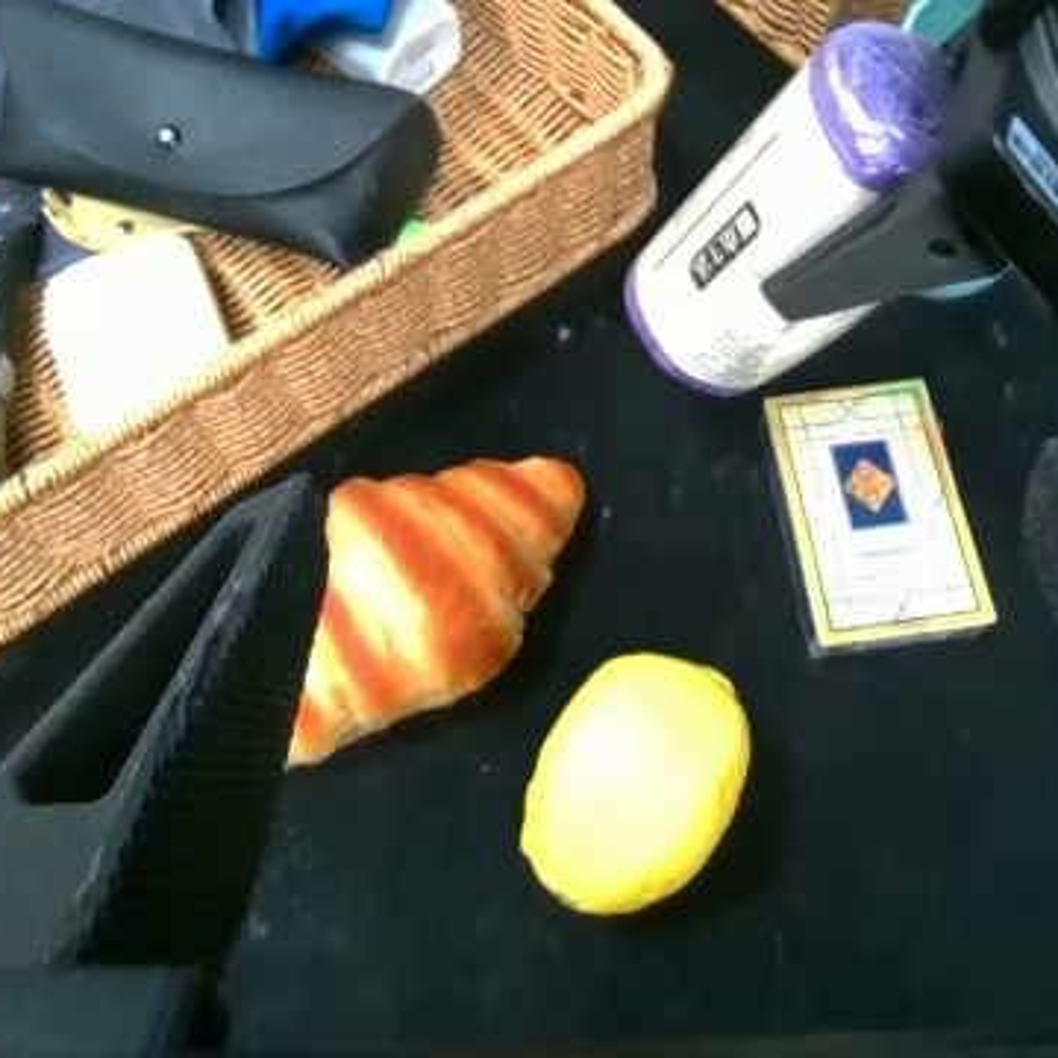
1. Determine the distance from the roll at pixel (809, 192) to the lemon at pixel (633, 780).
0.168 metres
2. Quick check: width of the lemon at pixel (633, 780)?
0.059 metres
